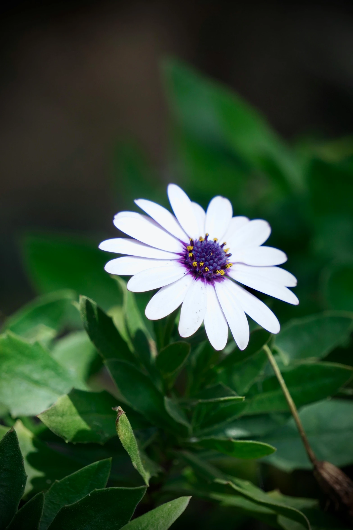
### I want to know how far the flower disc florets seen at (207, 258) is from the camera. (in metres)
0.184 metres

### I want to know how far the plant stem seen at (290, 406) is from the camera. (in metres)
0.190 metres

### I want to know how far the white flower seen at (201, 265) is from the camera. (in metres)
0.183 metres

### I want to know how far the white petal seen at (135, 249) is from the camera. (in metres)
0.178 metres

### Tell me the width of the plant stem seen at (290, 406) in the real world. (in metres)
0.002 metres

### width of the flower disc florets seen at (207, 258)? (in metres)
0.014 metres

